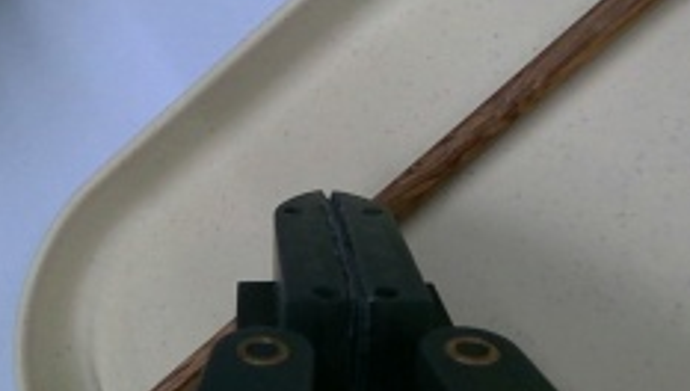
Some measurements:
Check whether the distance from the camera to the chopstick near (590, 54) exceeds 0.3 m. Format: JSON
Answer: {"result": false}
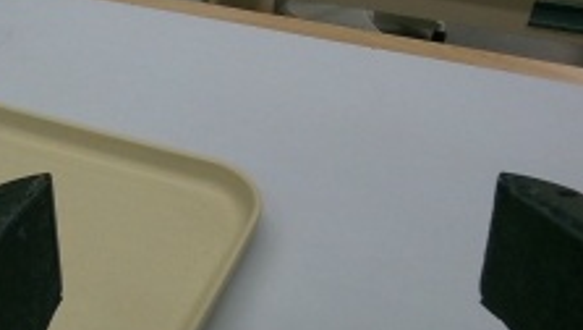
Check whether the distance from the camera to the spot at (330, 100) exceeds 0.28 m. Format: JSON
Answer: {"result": true}
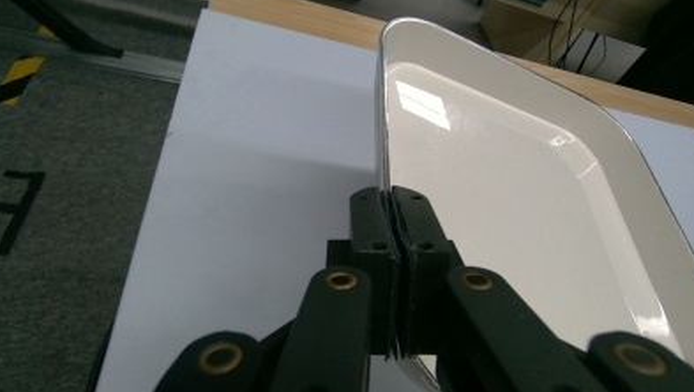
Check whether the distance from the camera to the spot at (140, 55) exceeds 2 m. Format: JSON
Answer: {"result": false}
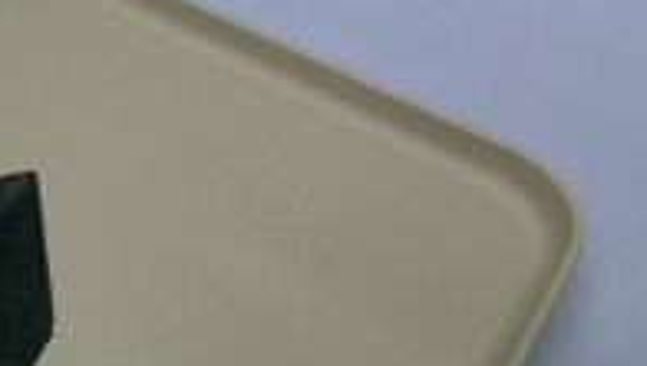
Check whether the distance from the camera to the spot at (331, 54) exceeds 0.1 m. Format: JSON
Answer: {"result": true}
